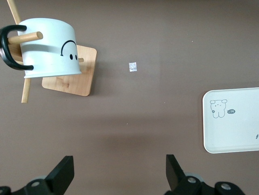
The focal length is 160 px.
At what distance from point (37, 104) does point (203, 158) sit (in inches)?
23.91

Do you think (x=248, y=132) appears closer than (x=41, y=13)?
No

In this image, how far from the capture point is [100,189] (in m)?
0.557

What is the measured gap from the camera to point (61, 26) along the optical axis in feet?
0.812

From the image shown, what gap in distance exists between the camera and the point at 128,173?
55.4 cm

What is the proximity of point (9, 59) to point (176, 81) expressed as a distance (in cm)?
45.4

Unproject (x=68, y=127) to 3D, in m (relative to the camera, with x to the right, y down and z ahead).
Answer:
(-0.215, 0.095, 0.539)

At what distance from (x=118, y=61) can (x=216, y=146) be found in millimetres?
449

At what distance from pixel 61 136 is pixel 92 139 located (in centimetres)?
10.9

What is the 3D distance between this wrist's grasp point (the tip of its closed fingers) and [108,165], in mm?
428

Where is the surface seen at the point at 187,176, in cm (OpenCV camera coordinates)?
(4.1, 5.5, 11.2)

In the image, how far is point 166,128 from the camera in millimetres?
542

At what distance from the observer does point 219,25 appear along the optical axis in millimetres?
518

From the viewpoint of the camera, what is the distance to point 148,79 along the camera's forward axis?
53.0cm

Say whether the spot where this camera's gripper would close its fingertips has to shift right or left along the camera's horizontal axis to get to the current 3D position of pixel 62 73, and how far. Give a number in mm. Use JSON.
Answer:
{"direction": "left", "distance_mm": 99}

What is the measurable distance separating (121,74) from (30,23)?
1.052ft

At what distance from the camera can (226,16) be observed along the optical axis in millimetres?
516

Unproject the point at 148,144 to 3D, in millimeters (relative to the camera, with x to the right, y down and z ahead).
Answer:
(63, 157, 546)

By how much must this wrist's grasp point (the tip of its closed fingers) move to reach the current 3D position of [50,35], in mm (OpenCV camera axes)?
(-113, -160, 74)

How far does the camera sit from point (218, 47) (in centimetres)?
52.4

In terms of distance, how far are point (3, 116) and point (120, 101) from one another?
0.408 metres

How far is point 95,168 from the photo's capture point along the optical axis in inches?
21.70

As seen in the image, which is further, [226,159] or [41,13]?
[226,159]

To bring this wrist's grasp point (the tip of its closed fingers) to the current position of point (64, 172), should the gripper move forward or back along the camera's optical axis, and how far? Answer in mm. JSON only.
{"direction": "back", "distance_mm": 34}
